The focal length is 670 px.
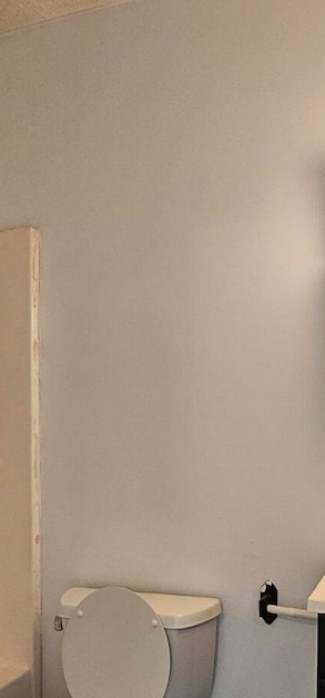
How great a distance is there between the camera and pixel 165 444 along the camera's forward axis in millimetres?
1928

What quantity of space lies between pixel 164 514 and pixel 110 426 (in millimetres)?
310

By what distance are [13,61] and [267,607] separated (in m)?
1.81

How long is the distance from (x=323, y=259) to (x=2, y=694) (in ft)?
5.02

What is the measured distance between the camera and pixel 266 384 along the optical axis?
1835 millimetres

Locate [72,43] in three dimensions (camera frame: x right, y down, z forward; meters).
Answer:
(-0.27, -0.88, 2.19)

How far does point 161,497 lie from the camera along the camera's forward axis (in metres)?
1.92

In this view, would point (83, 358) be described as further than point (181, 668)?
Yes

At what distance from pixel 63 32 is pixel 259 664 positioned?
1937 mm

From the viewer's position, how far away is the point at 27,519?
2043 mm

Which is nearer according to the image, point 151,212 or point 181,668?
point 181,668

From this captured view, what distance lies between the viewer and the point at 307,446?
177cm

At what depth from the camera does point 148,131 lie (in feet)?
6.78

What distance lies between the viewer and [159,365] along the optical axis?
6.43ft

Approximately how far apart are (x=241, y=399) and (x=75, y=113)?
1.01m

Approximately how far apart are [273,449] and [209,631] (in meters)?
0.54

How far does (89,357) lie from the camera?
2.05m

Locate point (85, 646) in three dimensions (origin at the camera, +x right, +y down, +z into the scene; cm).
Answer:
(-21, 81, 173)

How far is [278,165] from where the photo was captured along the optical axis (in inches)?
74.7

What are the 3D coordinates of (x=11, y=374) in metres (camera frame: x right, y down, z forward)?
(-0.47, 0.09, 2.11)
